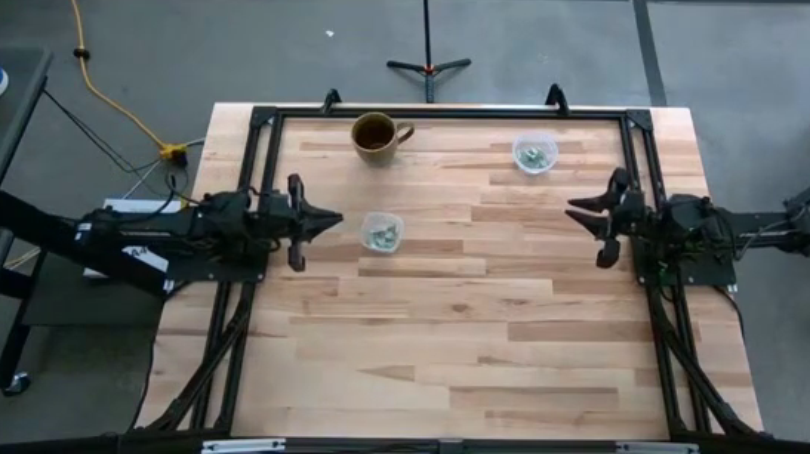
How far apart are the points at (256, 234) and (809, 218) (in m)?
1.006
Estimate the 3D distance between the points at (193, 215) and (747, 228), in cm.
100.0
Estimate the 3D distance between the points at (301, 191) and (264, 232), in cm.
12.6
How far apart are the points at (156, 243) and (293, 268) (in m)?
0.299
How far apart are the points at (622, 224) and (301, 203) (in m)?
0.590
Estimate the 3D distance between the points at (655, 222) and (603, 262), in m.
0.117
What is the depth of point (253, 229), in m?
0.852
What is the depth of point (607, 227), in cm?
86.1
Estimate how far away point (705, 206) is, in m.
0.774
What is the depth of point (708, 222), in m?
0.837
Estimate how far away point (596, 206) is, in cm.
89.0
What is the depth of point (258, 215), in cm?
86.2
